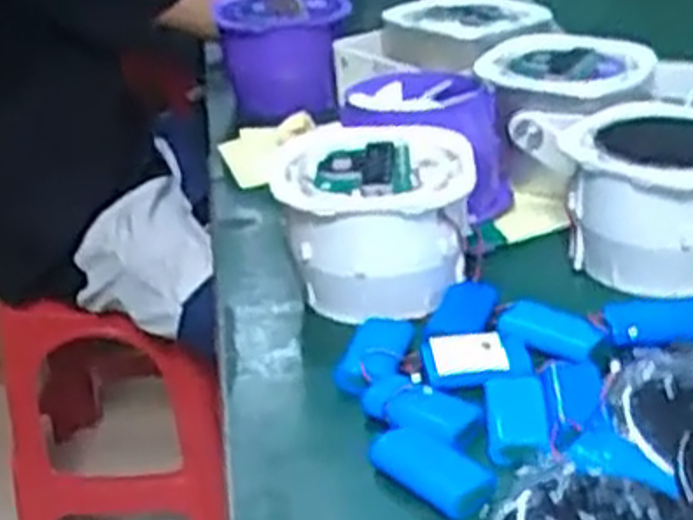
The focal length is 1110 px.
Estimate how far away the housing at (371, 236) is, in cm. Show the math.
Endpoints: (267, 184), (476, 184)
True size ≈ 14.9 cm
Apparent size = 476 - 267 = 209 px
Depth = focal length · true size / apparent size = 1110 · 14.9 / 209 = 79.1 cm
